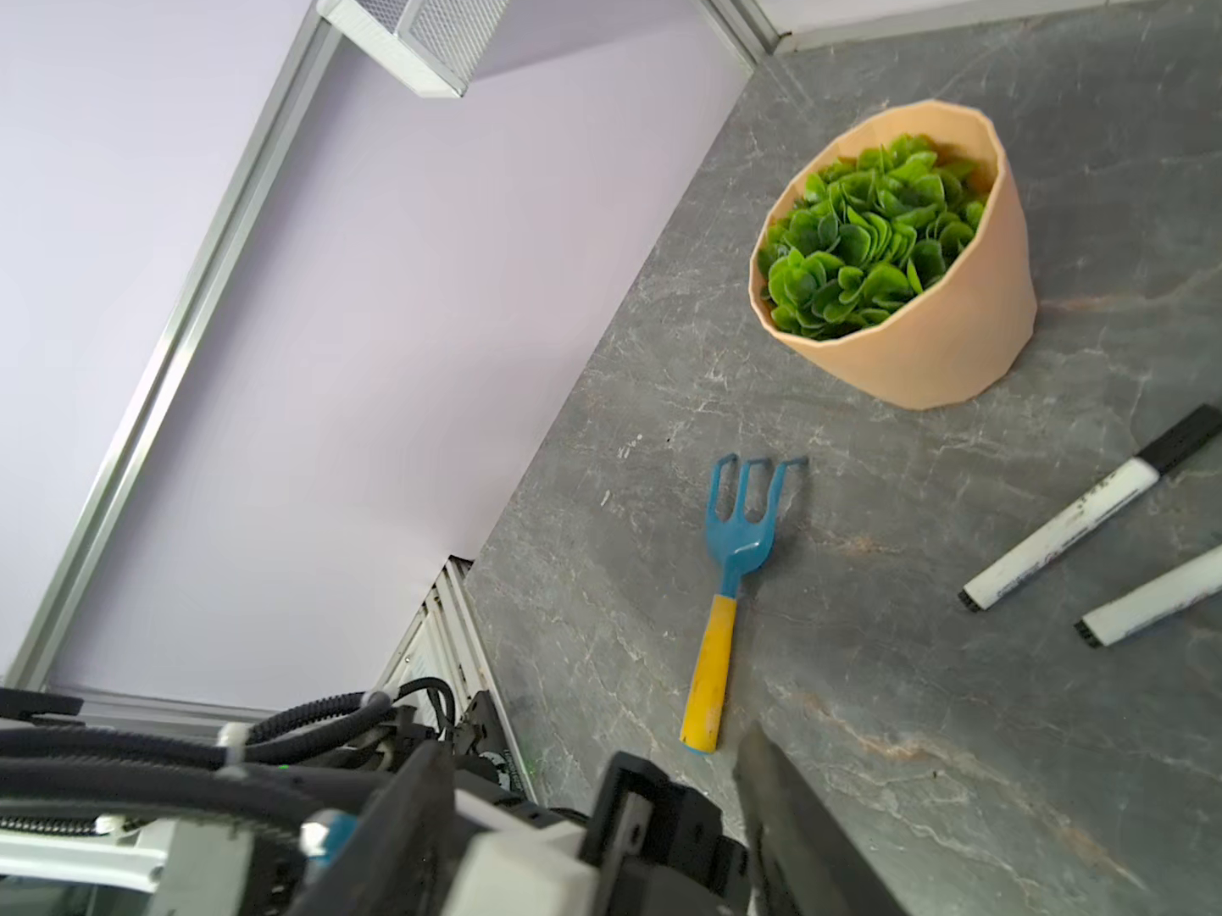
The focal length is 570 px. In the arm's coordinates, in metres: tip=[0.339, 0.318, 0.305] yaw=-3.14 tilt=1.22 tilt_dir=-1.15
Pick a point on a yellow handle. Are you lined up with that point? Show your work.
Yellow handle: at (702, 713)
Going straight down, the gripper lands at: (1057, 807)
Error right in the picture ≈ -0.184 m
Error up in the picture ≈ 0.057 m
Picture right, in the arm's axes = (cos(yaw), sin(yaw)) = (cos(-3.14), sin(-3.14)) = (-1.000, -0.002)
Picture up, in the arm's axes = (-sin(yaw), cos(yaw)) = (0.002, -1.000)
Move = error right * picture right + error up * picture up = -0.184 * (-1.000, -0.002) + 0.057 * (0.002, -1.000) = (0.184, -0.057) m
Goal = tip + move = (0.339, 0.318) + (0.184, -0.057) = (0.523, 0.261) m
Length of the move = sqrt(0.184^2 + (-0.057)^2) = 0.193 m
Lined up (within 0.02 m)? 0.193 >= 0.02, so no
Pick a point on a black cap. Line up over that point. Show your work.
Black cap: at (1194, 431)
Going straight down, the gripper lands at: (1057, 807)
Error right in the picture ≈ 0.108 m
Error up in the picture ≈ 0.138 m
Picture right, in the arm's axes = (cos(yaw), sin(yaw)) = (cos(-3.14), sin(-3.14)) = (-1.000, -0.002)
Picture up, in the arm's axes = (-sin(yaw), cos(yaw)) = (0.002, -1.000)
Move = error right * picture right + error up * picture up = 0.108 * (-1.000, -0.002) + 0.138 * (0.002, -1.000) = (-0.108, -0.138) m
Goal = tip + move = (0.339, 0.318) + (-0.108, -0.138) = (0.231, 0.180) m
Length of the move = sqrt((-0.108)^2 + (-0.138)^2) = 0.175 m
Lined up before moving (within 0.02 m)? 0.175 >= 0.02, so no
